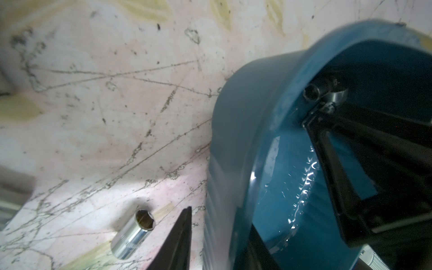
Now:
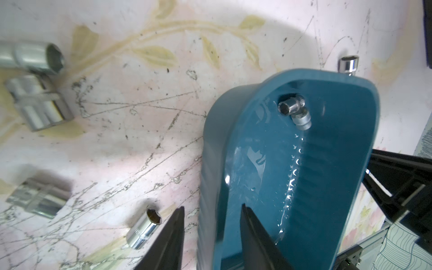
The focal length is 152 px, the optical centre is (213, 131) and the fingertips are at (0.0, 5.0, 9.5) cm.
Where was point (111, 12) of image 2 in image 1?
out of view
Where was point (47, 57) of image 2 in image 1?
out of view
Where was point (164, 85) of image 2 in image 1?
[154, 49]
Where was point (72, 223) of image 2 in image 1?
[39, 230]
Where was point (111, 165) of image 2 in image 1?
[85, 157]
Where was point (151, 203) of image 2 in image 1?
[141, 203]
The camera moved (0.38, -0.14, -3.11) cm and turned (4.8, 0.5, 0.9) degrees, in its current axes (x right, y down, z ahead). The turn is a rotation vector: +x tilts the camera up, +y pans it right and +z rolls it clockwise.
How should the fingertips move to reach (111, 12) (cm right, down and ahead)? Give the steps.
Same point in image 1: out of view, so can't triangulate
Estimated depth ≈ 9.6 cm
Right of the camera ≈ -6.4 cm
Down from the camera ≈ -7.0 cm
From the fingertips = (right, down, depth) - fingertips = (-6.4, -7.0, 9.6) - (0.0, 5.0, 9.5) = (-6.4, -12.0, 0.1) cm
Would closing now pinch that exact spot? no
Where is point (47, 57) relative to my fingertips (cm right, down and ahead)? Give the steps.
Same point in image 1: out of view, so can't triangulate
Estimated depth ≈ 7.9 cm
Right of the camera ≈ -8.6 cm
Down from the camera ≈ -3.6 cm
From the fingertips = (right, down, depth) - fingertips = (-8.6, -3.6, 7.9) - (0.0, 5.0, 9.5) = (-8.6, -8.6, -1.6) cm
Would closing now pinch that exact spot? no
